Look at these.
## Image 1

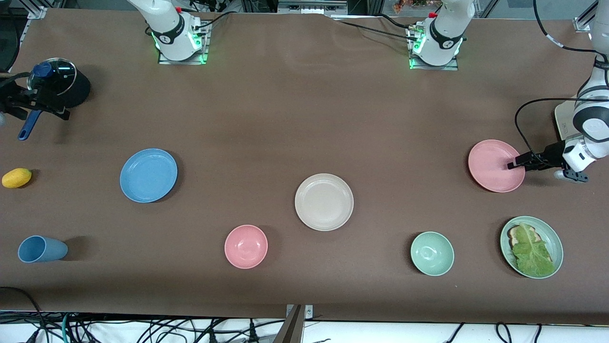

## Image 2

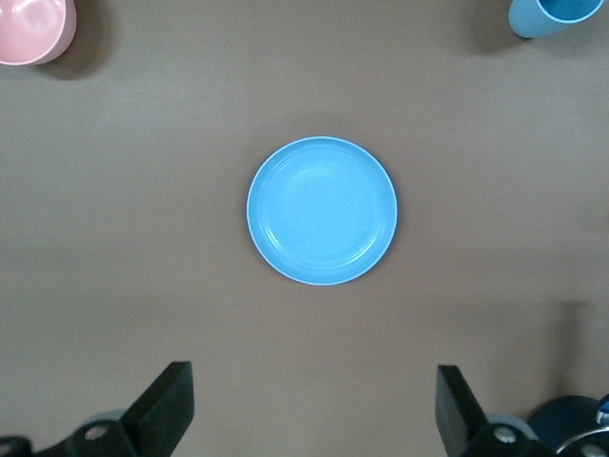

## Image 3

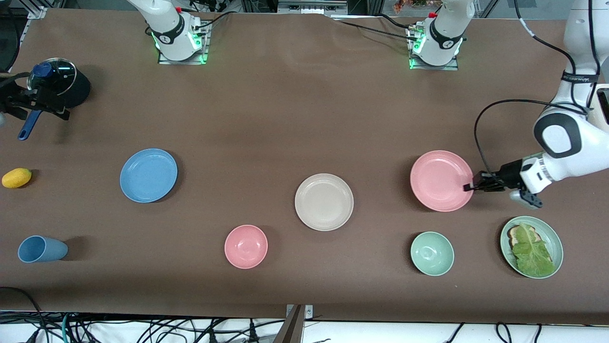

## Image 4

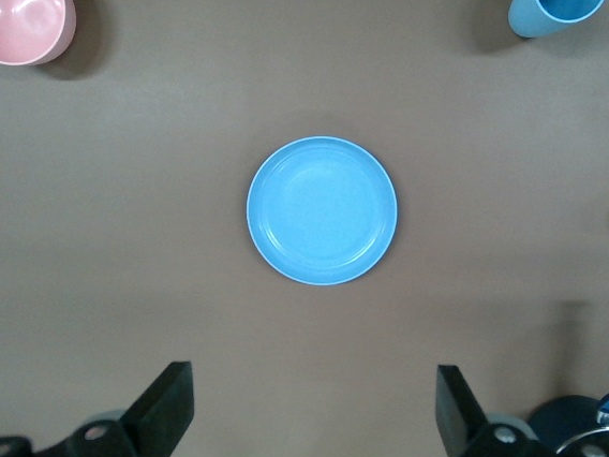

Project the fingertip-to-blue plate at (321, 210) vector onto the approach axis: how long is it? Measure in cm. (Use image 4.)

41.0 cm more.

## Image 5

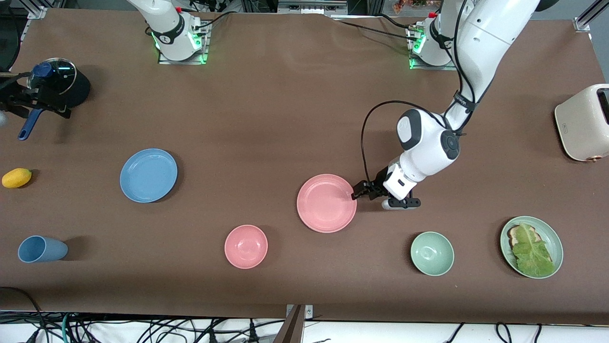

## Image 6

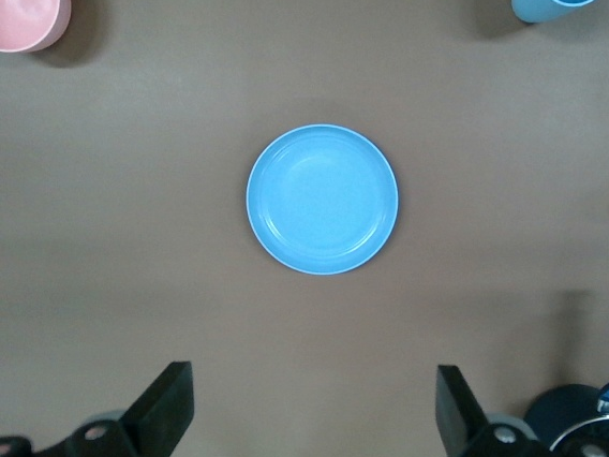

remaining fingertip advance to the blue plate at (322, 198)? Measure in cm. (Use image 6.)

40.7 cm or so.

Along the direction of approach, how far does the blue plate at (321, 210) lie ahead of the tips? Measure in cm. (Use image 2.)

About 41.0 cm, forward only.

